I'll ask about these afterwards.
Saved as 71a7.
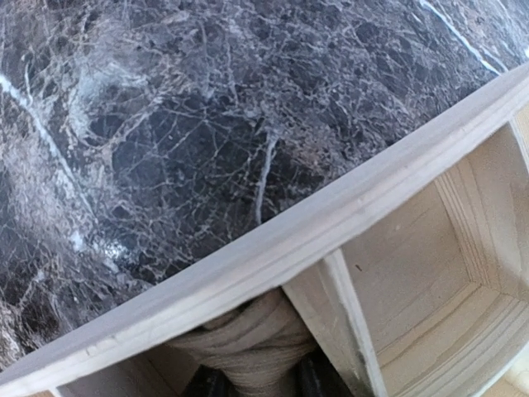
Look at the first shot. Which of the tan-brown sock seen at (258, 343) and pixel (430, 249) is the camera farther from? Pixel (430, 249).
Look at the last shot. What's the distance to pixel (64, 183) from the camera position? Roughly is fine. About 11 centimeters.
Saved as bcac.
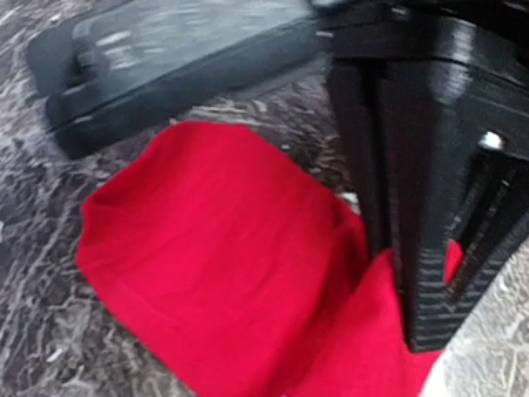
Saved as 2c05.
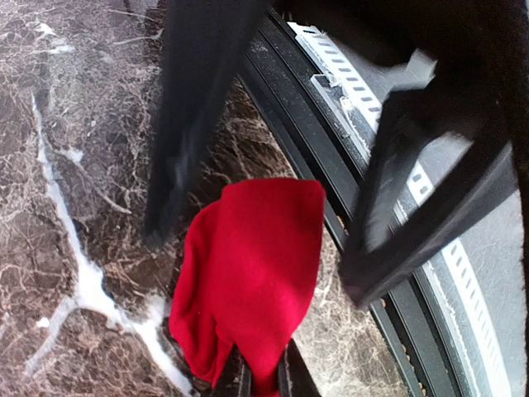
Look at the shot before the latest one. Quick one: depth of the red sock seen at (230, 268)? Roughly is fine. About 14 centimeters.
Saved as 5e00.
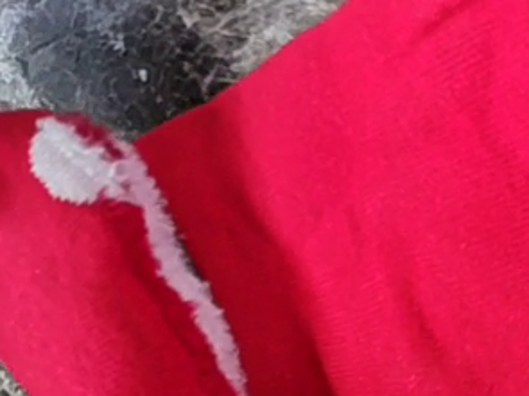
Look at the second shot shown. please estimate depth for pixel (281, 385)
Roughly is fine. About 13 centimeters.
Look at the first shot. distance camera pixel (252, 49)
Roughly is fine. About 11 centimeters.
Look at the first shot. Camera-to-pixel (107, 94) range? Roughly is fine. About 11 centimeters.
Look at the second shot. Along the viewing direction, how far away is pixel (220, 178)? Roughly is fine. About 16 centimeters.
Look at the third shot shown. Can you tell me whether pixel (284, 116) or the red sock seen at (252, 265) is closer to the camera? The red sock seen at (252, 265).
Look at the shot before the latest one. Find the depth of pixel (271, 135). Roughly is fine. About 15 centimeters.
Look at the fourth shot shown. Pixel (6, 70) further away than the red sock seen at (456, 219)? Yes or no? Yes.
